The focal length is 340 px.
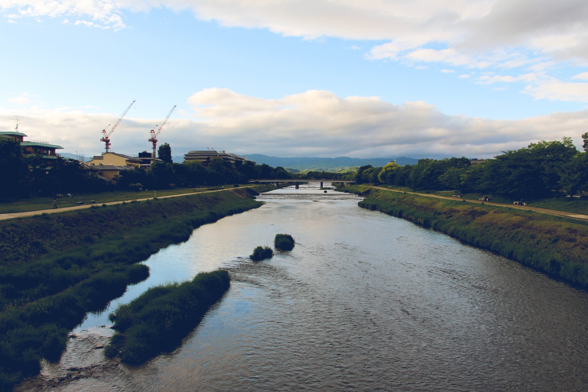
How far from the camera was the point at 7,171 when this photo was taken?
47375 millimetres

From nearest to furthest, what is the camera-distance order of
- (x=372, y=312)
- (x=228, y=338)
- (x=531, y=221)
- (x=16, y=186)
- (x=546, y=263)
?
(x=228, y=338) < (x=372, y=312) < (x=546, y=263) < (x=531, y=221) < (x=16, y=186)

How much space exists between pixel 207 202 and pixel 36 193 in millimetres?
30388

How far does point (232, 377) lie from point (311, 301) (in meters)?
8.99

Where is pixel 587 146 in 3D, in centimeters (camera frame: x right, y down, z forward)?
(5635, -954, 6519)

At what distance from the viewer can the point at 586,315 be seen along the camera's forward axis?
20.7 meters

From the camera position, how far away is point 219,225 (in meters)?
54.9

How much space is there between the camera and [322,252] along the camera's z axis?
3625 centimetres

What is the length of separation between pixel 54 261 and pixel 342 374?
22753 mm

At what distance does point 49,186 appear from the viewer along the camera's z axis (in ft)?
199

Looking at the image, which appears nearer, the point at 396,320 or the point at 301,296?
the point at 396,320

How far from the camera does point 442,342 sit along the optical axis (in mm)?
17641

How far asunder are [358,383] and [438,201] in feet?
197

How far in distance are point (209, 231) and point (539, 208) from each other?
48356mm

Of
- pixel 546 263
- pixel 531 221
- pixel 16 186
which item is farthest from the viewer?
pixel 16 186

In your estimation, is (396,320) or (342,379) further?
(396,320)

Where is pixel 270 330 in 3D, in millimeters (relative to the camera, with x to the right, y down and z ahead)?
(-1312, 7383, 18562)

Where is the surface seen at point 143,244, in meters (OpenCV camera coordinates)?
(-15.70, 5.05, 35.31)

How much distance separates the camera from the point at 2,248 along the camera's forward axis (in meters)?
25.2

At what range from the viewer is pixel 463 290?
25.3 meters

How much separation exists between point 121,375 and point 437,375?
1357cm

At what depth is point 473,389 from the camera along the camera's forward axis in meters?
14.1
